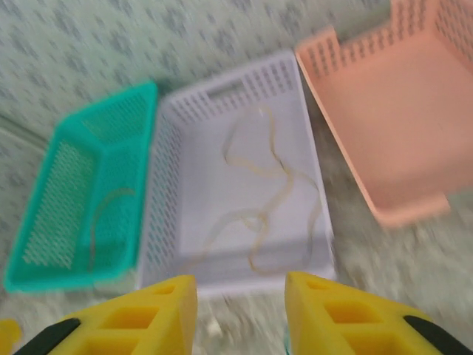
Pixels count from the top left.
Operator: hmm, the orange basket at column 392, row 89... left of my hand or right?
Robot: right
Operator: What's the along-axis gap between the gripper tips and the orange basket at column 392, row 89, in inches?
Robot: 15 inches
